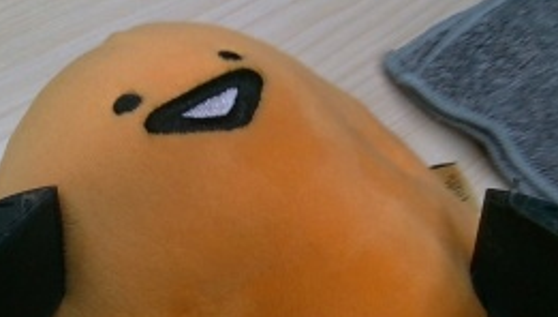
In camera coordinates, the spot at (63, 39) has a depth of 0.21 metres.
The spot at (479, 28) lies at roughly 0.23 metres from the camera.
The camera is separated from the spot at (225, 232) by 0.09 metres.
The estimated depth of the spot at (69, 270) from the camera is 0.09 metres.
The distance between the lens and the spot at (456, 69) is 0.23 metres.
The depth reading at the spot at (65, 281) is 0.09 metres.
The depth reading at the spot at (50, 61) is 0.21 metres.
